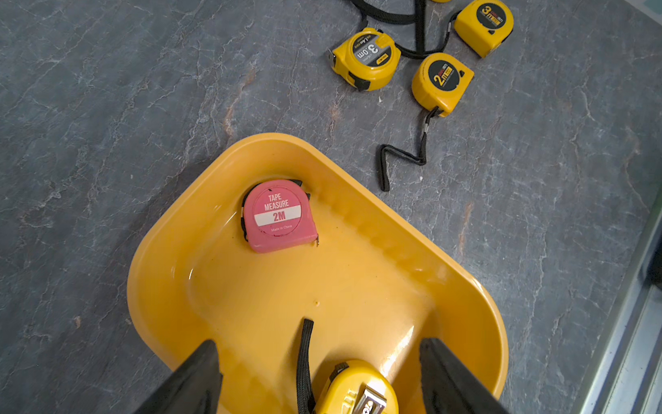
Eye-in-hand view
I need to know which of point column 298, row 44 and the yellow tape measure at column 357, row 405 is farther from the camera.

Point column 298, row 44.

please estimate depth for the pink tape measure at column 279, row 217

23.1 cm.

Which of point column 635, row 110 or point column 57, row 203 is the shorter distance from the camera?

Point column 57, row 203.

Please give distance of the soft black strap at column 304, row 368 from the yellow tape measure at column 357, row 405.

4.5 cm.

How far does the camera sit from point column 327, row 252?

25.1 cm.

